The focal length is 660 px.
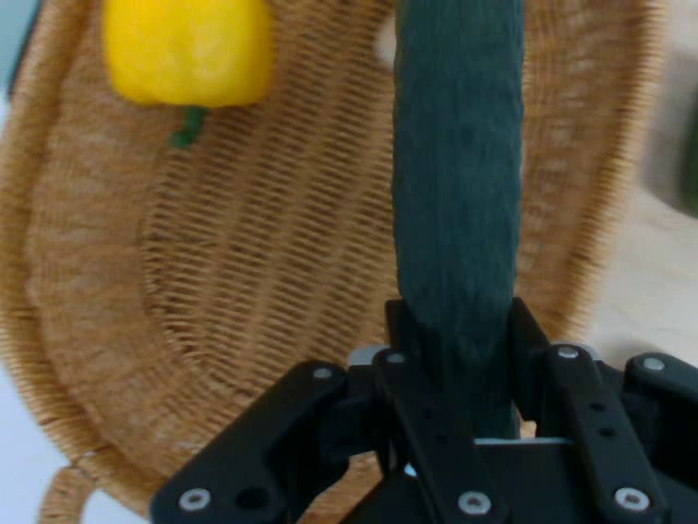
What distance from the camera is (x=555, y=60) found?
33.9 centimetres

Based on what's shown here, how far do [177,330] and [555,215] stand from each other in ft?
0.64

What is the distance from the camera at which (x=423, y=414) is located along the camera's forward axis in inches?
4.72

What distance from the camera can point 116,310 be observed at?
33.8 centimetres

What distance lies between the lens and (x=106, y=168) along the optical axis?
0.34m

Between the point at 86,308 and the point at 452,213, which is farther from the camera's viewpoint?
the point at 86,308

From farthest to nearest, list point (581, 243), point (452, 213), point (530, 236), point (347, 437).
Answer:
point (530, 236) → point (581, 243) → point (452, 213) → point (347, 437)

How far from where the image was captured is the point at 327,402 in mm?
138

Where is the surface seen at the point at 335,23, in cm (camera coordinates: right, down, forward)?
(-0.8, -12.6, 35.1)

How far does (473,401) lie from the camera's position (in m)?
0.17

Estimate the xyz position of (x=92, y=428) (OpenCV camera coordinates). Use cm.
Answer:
(-12.1, 7.9, 31.3)

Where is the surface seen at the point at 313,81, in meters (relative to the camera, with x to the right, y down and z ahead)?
(-0.019, -0.095, 0.349)

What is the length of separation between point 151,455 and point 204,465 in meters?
0.23

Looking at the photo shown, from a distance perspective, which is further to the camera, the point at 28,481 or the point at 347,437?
the point at 28,481

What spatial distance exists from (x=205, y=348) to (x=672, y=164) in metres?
0.26

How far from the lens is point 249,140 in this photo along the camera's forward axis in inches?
13.75

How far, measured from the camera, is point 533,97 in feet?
1.12

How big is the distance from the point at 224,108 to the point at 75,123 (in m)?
0.07

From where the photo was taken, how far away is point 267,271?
0.34 metres

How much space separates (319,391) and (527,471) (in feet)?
0.15

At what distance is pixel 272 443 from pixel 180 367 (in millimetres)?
233

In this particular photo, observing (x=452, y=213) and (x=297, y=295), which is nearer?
(x=452, y=213)

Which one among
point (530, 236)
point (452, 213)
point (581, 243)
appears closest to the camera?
point (452, 213)
